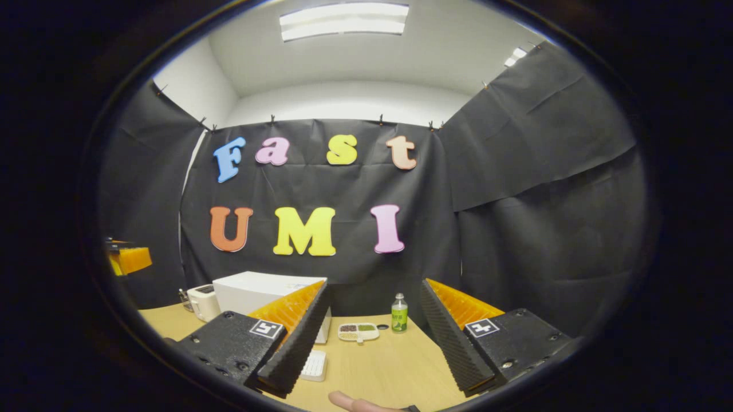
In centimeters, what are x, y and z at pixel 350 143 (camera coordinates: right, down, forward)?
(-12.2, -51.4, 116.9)

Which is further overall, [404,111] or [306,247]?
[404,111]

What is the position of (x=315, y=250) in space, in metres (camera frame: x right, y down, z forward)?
(-0.300, 0.260, 0.989)

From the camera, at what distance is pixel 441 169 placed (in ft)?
3.773

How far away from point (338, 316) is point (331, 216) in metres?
0.669

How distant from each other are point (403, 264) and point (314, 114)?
53.65 inches

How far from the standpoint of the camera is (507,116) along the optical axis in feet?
1.956

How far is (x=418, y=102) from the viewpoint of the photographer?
1.511 m

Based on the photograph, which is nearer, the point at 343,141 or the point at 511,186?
the point at 511,186

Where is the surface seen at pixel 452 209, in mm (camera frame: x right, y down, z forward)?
(529, -2, 1073)

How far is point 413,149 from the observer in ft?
3.964

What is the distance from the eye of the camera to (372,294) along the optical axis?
36.98 inches

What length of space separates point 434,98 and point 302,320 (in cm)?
227.7

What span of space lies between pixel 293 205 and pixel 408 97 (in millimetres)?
1571

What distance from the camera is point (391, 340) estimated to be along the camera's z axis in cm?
51.0

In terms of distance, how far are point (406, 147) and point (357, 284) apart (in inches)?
41.37

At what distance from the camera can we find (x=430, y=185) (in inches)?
44.47

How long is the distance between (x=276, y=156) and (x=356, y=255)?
86.3 centimetres

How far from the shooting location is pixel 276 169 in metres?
1.025

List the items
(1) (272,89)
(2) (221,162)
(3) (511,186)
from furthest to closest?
1. (1) (272,89)
2. (2) (221,162)
3. (3) (511,186)

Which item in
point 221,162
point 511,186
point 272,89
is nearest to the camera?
point 511,186

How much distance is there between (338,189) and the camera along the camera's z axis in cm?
109.0

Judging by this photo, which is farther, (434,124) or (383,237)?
(434,124)
